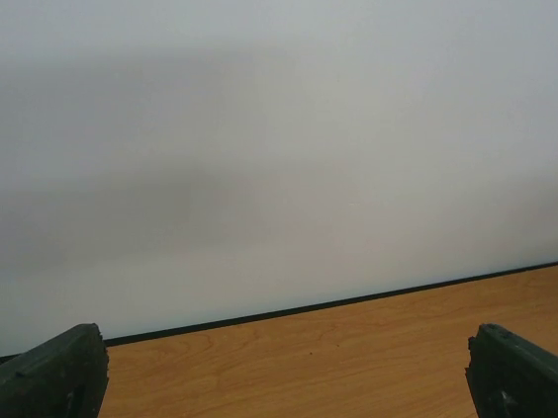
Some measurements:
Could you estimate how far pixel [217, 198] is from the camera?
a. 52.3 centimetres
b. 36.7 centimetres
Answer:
b. 36.7 centimetres
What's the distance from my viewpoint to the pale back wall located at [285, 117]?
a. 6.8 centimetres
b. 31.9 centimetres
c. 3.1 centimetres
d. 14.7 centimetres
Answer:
b. 31.9 centimetres
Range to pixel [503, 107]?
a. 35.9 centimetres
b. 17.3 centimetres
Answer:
a. 35.9 centimetres
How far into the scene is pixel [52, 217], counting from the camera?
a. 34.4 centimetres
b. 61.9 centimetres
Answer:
a. 34.4 centimetres
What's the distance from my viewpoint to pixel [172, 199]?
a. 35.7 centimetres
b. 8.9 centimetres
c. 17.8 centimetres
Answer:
a. 35.7 centimetres
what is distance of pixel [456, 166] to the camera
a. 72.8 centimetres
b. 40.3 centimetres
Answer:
b. 40.3 centimetres
